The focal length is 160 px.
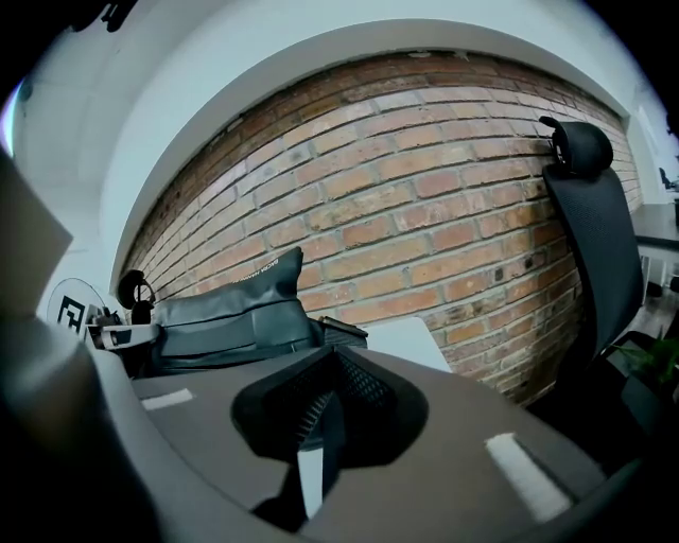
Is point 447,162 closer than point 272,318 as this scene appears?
No

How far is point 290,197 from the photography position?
1.181 ft

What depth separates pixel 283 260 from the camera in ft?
0.61

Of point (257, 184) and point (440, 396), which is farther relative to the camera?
point (257, 184)

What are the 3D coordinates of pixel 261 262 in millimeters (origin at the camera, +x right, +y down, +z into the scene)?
(-210, -15, 402)

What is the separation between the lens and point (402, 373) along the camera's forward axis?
72mm

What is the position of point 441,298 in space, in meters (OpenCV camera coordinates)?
(0.233, 0.070, 0.326)

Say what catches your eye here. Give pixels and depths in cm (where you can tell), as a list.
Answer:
- black office chair (593, 244)
- bag (229, 312): 15.3 cm

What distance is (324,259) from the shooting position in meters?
0.37

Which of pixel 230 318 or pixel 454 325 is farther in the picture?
pixel 454 325

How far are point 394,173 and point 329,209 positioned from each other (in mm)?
163

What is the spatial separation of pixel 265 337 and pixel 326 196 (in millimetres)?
312

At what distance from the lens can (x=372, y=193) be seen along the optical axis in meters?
0.32

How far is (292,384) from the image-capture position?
6.7 centimetres

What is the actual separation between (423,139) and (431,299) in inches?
14.44

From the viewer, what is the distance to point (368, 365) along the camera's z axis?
3.28 inches

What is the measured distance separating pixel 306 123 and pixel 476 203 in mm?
453

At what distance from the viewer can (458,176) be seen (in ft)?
0.91
